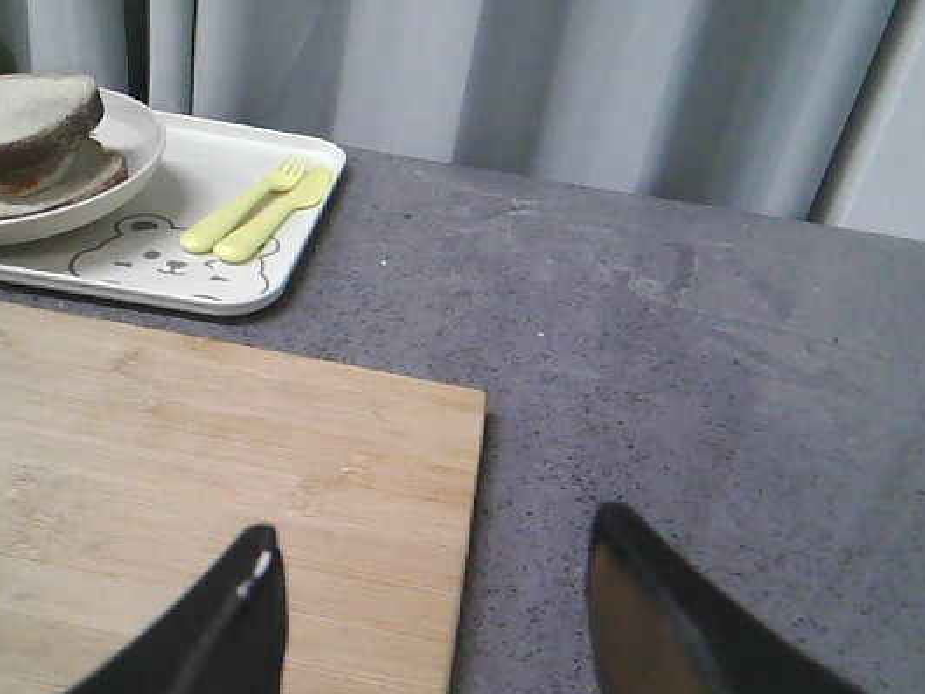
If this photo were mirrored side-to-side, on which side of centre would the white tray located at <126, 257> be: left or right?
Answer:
right
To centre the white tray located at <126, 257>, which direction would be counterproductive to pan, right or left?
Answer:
right
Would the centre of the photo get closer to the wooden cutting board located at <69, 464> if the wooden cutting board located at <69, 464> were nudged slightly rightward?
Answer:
yes
